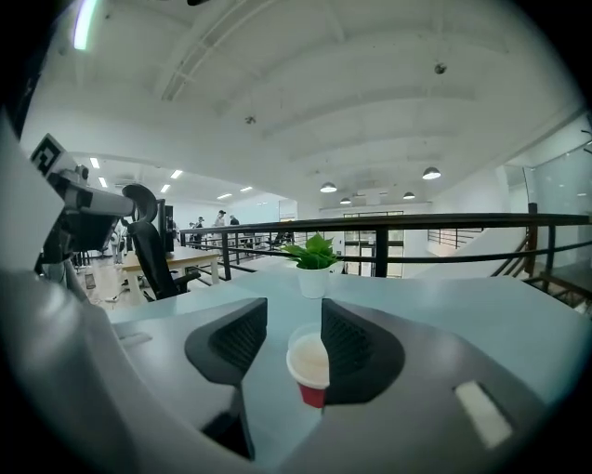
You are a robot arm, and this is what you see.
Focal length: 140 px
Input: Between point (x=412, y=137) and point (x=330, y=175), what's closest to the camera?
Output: point (x=412, y=137)
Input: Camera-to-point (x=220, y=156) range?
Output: 10.4 feet
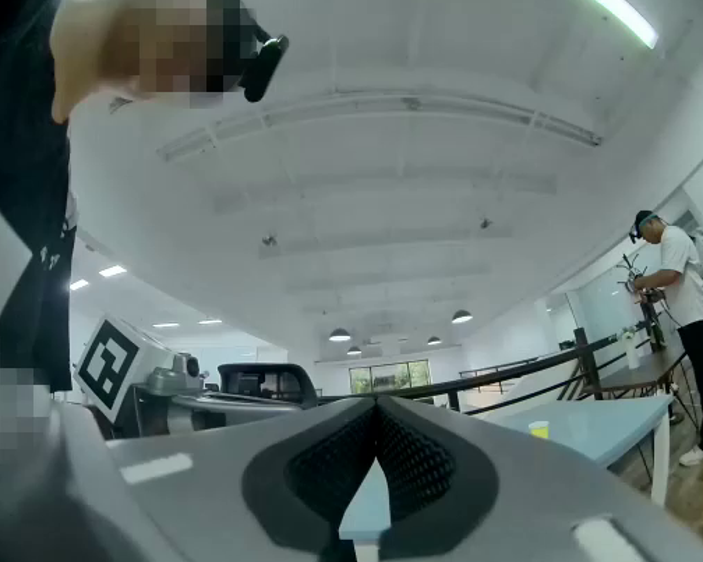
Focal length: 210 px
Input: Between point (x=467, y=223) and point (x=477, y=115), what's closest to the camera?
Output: point (x=477, y=115)
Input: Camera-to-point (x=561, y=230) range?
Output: 8.5 feet
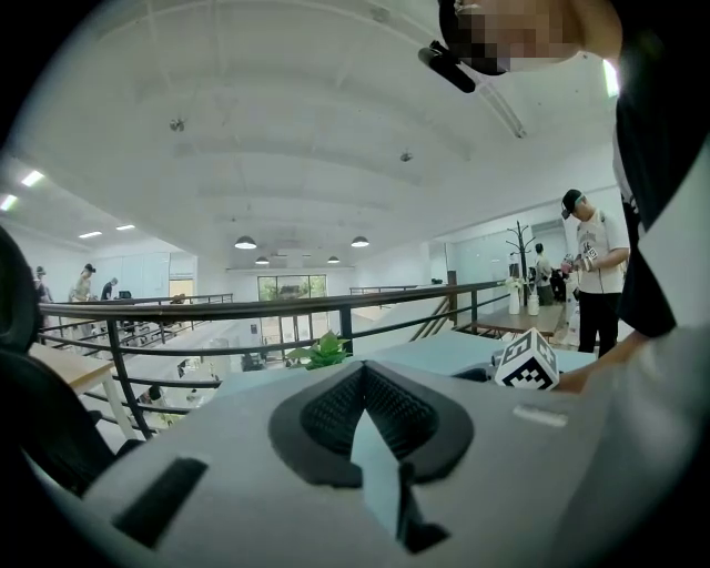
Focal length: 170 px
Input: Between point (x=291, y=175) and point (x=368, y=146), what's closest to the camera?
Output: point (x=368, y=146)
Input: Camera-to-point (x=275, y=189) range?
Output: 12.2 feet
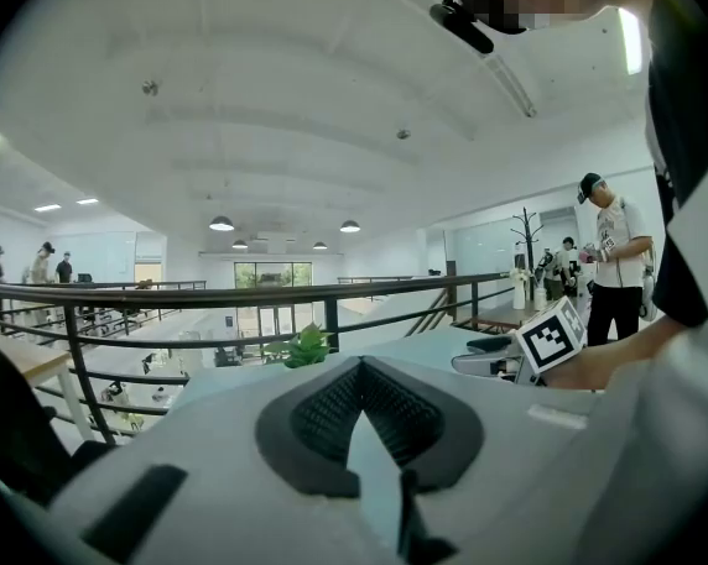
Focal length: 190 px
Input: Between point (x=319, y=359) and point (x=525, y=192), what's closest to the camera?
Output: point (x=319, y=359)
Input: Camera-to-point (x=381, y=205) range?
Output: 17.5 feet
